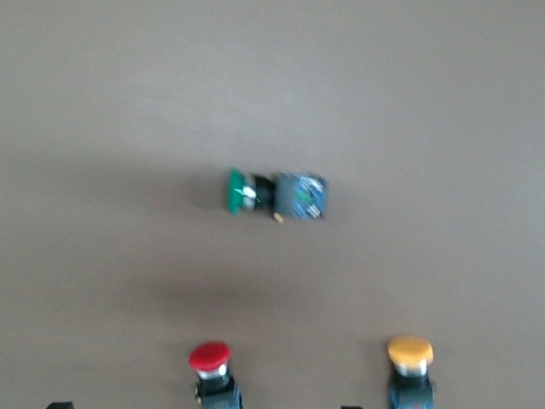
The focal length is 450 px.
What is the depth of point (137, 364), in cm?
42.8
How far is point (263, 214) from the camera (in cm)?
39.8
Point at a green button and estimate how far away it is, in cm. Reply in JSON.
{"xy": [273, 193], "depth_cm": 37.0}
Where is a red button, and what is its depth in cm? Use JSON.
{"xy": [215, 382], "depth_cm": 40.6}
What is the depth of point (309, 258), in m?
0.409
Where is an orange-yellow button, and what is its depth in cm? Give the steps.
Location: (411, 380)
Opposite edges: (389, 383), (432, 383)
Span in pixels = 432 - 389 = 43 px
Actual span ≈ 3.9 cm
Distance = focal length × actual span / span in pixels = 450 × 3.9 / 43 = 40.8 cm
